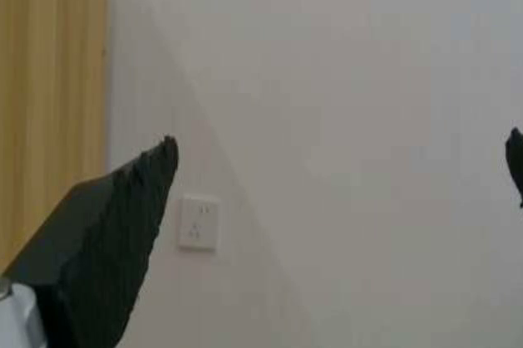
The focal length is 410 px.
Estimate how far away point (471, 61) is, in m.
1.009
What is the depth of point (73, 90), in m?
0.633
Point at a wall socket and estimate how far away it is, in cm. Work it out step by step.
Position in the image: (199, 232)
Endpoints: (179, 223), (218, 223)
Size in pixels = 218 - 179 = 39 px
Real size ≈ 8.5 cm
Depth = focal length × real size / size in pixels = 410 × 8.5 / 39 = 89.4 cm
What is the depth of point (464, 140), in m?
1.017
